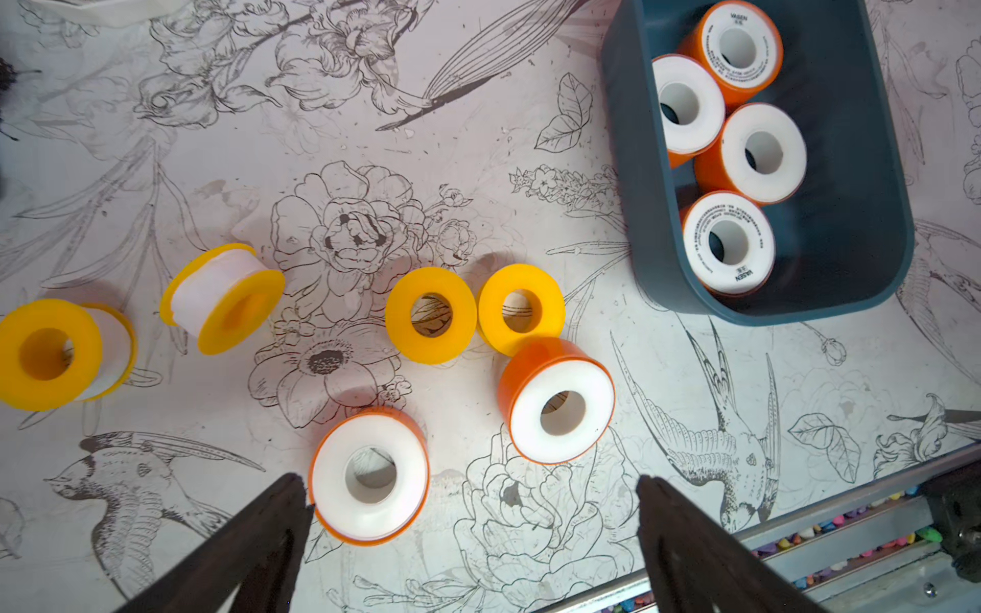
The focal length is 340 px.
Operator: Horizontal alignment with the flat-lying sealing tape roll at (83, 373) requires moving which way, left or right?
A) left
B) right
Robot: A
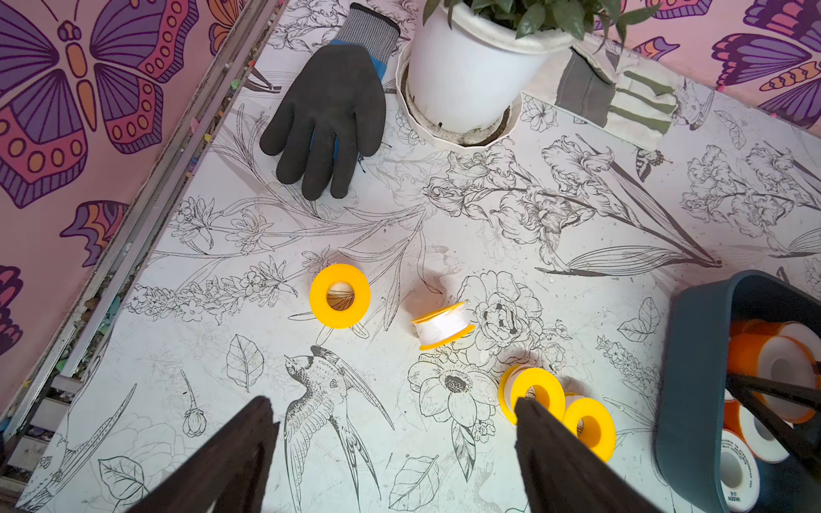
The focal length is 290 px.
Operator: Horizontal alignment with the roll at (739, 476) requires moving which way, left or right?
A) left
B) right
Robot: B
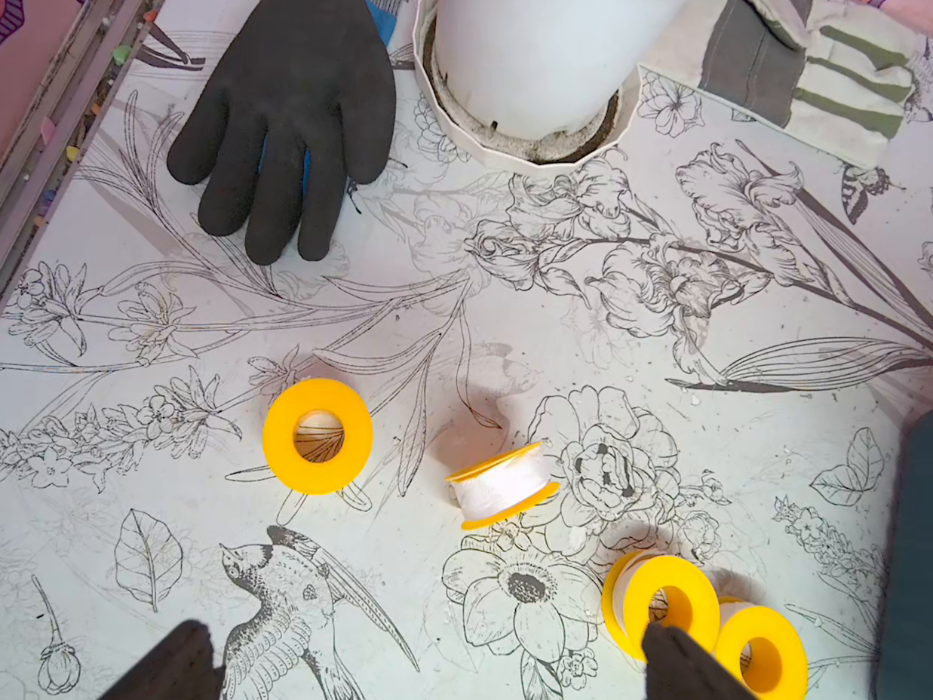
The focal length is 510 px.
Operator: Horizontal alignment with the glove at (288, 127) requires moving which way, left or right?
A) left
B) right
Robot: A
